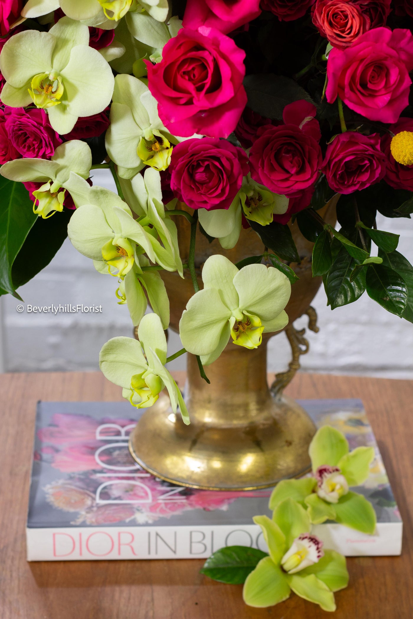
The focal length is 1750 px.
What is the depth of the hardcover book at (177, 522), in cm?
136.5
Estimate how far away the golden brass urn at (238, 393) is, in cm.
141.8
